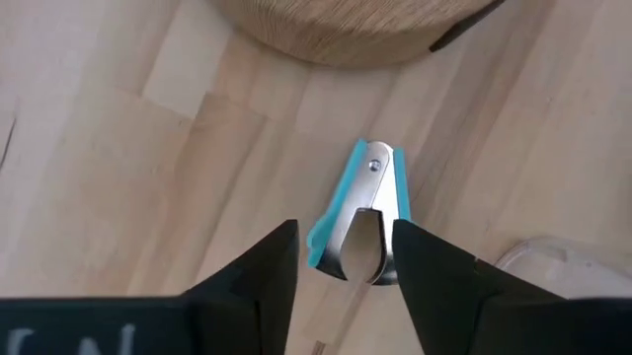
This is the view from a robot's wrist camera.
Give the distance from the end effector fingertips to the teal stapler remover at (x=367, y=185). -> 2.7 cm
